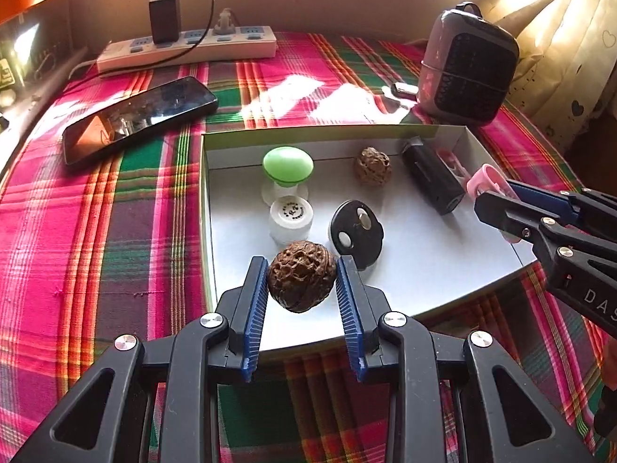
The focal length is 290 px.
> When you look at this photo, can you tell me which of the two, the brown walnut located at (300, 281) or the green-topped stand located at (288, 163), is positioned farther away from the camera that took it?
The green-topped stand is further.
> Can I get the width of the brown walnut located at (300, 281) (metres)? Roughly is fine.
Probably around 0.03 metres.
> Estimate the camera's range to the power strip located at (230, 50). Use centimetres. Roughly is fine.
About 34 centimetres from the camera.
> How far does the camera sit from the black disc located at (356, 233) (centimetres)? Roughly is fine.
I'd estimate 17 centimetres.
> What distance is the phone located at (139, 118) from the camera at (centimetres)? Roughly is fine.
The depth is 23 centimetres.
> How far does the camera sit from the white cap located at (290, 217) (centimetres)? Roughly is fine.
That's 17 centimetres.
